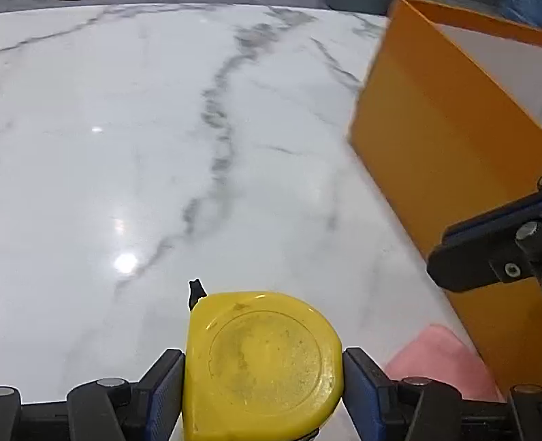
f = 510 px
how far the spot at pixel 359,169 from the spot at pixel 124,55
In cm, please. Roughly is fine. Straight line: 21 cm.
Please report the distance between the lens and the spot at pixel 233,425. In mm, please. Looks like 133 mm.
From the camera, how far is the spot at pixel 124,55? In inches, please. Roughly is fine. Its depth is about 16 in.
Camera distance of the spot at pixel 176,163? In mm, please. 316 mm.
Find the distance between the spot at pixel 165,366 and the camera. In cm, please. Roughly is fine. Depth: 13 cm.
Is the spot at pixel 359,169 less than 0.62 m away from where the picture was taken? yes
